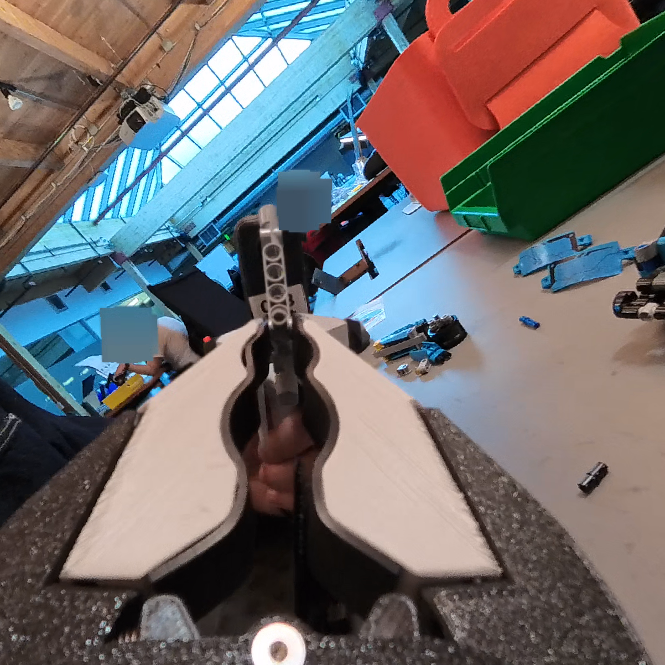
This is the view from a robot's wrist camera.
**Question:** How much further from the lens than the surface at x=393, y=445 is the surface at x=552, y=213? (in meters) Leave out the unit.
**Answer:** 0.445

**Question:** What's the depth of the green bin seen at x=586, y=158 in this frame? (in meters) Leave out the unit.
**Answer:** 0.514

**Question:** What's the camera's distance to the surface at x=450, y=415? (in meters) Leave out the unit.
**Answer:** 0.343

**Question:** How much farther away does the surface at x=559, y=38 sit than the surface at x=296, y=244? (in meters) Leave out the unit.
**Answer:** 0.384

